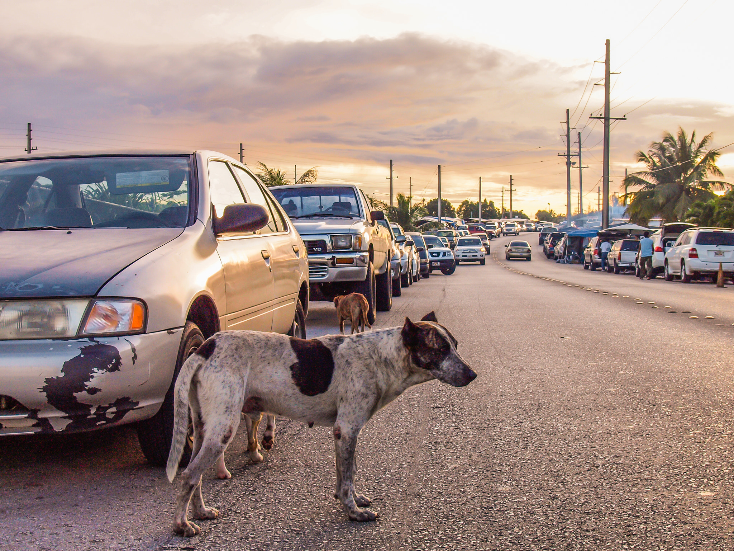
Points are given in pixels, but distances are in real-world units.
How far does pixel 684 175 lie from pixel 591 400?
5188 cm

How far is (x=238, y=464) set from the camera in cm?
416

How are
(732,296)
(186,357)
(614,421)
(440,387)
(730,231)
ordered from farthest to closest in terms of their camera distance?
(730,231), (732,296), (440,387), (614,421), (186,357)

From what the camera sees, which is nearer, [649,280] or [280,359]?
[280,359]

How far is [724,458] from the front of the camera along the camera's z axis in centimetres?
416

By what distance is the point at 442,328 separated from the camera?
359cm

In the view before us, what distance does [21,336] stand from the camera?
3.33m

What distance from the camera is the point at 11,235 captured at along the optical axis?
4.30 metres

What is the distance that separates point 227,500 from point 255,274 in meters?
1.89

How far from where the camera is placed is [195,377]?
3299mm

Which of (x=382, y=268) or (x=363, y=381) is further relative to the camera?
(x=382, y=268)

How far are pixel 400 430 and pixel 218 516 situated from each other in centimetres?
182

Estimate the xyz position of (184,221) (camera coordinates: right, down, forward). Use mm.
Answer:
(-1200, -357, 4574)

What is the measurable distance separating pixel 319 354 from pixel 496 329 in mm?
7038

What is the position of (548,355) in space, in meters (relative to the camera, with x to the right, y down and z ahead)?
(2.07, 0.91, 7.92)

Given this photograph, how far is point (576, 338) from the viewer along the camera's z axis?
9.28m

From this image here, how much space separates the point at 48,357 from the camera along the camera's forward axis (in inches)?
128

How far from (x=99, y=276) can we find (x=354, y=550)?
6.02 feet

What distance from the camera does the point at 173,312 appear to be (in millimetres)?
3721

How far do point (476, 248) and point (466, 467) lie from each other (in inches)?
1554

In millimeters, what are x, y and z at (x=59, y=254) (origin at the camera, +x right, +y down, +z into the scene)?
(-1684, -115, 3812)

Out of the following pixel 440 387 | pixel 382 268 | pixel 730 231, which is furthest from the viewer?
pixel 730 231
